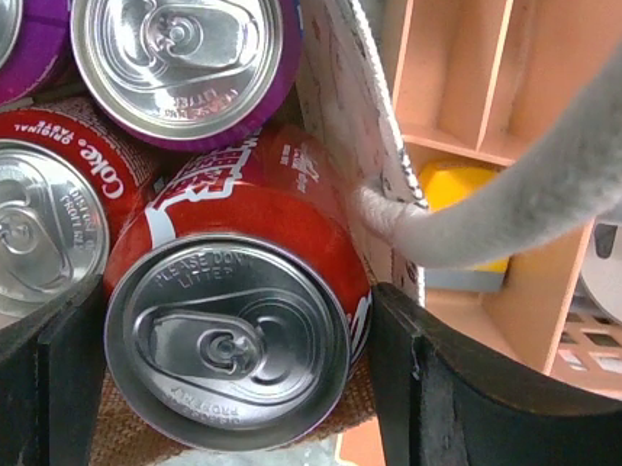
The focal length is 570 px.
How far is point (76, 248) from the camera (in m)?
0.163
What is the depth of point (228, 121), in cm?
15.3
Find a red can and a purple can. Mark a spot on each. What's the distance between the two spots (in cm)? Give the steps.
Red can: at (36, 192), depth: about 15.9 cm
Purple can: at (187, 15), depth: about 14.4 cm
Difference across the image: about 6.2 cm
Depth difference = 15.9 - 14.4 = 1.5 cm
Total distance = sqrt(difference across the image^2 + depth difference^2) = sqrt(6.2^2 + 1.5^2) = 6.4 cm
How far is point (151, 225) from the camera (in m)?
0.125
